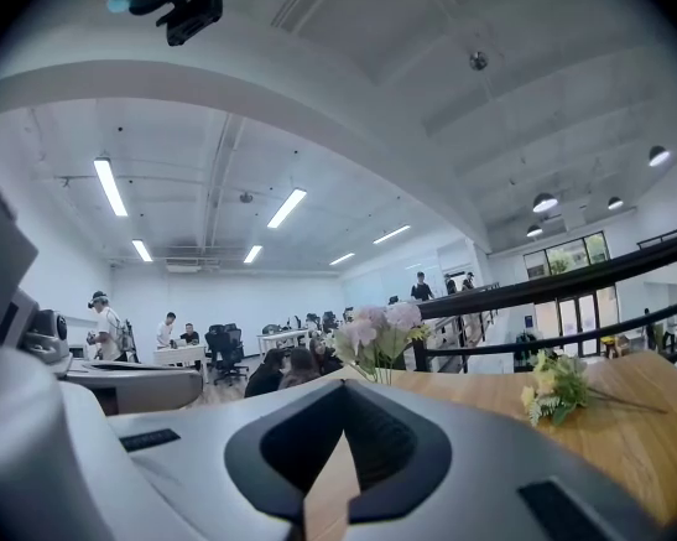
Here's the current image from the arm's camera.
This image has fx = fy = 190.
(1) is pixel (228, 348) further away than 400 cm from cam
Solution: no
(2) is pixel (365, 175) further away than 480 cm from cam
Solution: no
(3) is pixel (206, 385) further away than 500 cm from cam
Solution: no
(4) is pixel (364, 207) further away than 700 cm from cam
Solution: no
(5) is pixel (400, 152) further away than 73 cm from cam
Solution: yes
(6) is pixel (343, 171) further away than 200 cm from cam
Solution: yes
